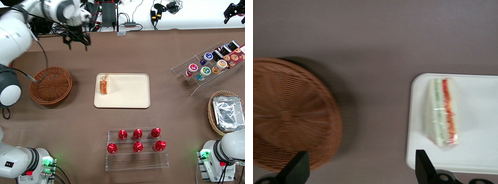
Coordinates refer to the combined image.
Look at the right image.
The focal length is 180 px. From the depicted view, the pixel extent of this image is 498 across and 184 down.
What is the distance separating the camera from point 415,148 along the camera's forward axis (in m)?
0.463

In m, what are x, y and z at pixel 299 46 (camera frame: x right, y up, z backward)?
(-0.168, 0.100, -0.416)

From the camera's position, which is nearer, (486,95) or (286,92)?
(486,95)

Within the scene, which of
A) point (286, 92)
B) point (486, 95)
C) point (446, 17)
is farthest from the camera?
point (286, 92)

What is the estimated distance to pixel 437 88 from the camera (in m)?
0.406

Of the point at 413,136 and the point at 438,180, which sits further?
the point at 413,136

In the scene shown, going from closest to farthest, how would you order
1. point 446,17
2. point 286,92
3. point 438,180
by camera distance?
point 438,180 → point 446,17 → point 286,92

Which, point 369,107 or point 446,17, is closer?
point 446,17

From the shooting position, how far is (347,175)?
1.716ft

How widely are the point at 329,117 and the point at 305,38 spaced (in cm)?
18.8

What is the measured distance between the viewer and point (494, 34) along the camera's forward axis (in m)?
0.360

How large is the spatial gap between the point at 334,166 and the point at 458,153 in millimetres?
337

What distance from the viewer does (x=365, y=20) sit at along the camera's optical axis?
15.04 inches

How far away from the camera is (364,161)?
50.0 cm

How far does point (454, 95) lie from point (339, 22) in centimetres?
29.9

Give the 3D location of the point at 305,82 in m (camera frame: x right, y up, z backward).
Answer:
(-0.162, 0.022, -0.430)

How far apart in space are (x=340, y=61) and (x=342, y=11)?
4.14 inches

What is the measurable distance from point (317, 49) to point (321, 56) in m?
0.016

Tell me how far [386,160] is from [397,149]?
46 mm

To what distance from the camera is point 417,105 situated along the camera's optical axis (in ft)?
1.396

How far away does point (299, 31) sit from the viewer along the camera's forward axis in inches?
15.96

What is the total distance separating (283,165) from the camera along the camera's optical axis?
0.480 m

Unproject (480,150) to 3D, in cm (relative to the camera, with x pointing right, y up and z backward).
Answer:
(26.5, -14.7, -44.4)
